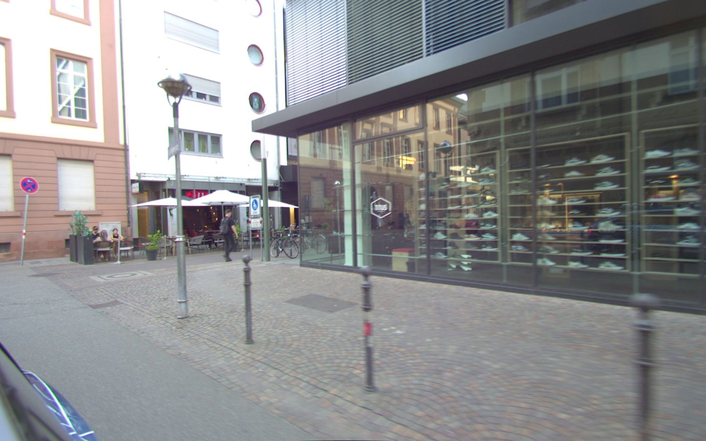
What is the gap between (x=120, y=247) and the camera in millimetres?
14972

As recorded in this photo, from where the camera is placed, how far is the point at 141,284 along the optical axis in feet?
28.7

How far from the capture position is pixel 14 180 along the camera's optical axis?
1431cm

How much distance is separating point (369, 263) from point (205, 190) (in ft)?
45.4

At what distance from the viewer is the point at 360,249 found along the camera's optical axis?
9.30 m

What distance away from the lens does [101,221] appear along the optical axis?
16404 mm

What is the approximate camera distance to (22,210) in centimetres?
1449

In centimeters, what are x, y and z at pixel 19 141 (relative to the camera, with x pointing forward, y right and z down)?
(1442, -1291, -298)

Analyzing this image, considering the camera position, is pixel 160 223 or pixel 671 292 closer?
pixel 671 292

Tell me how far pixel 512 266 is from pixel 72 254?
15.3 meters

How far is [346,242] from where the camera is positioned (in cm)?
963

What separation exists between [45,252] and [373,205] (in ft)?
46.0

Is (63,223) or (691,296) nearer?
(691,296)

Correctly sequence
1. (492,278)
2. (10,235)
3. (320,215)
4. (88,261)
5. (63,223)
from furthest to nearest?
(320,215) > (63,223) > (10,235) > (88,261) > (492,278)

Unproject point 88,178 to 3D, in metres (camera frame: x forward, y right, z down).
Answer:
(16.26, -11.47, -1.77)

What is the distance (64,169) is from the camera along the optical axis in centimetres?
1564

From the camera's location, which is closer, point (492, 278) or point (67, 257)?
point (492, 278)

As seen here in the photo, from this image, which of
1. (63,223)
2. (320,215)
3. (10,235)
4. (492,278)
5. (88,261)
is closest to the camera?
(492,278)

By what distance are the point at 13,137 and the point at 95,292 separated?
35.3ft

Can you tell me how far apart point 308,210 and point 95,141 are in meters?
12.6

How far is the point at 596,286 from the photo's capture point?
563 cm

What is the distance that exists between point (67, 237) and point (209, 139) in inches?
324

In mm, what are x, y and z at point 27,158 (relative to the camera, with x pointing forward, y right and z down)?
(14596, -12759, -2357)
